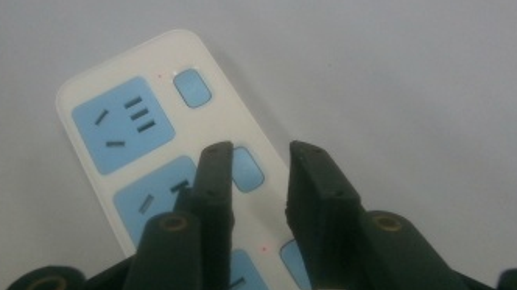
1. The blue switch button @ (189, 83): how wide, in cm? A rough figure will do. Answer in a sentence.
My estimate is 1 centimeter.
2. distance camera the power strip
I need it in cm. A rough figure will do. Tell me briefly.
Somewhere near 14 centimeters.
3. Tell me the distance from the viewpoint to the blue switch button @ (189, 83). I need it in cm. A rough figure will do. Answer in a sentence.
That's 15 centimeters.
